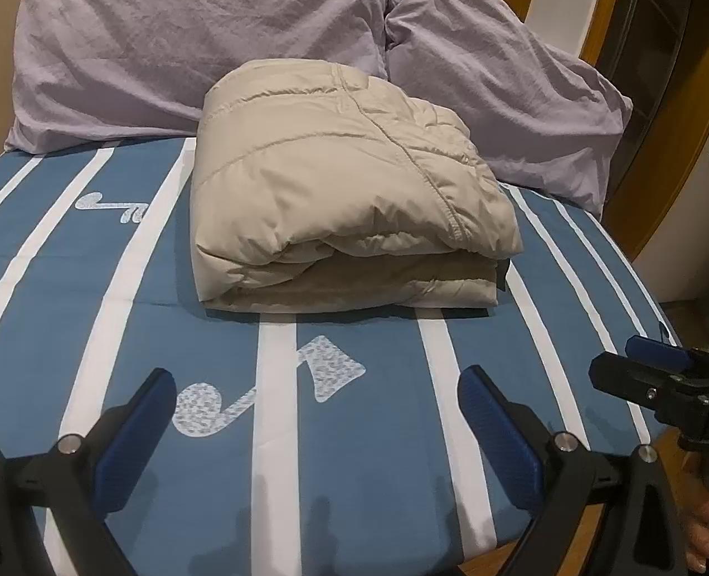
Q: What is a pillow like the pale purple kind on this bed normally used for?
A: Resting your head on
Q: i need the depth for the surface at (426, 130)
In meters, please. Round it.
A: 0.31 m
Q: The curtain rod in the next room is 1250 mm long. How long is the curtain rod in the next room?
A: 1250 mm
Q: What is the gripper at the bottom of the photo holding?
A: Nothing
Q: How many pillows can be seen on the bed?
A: Two
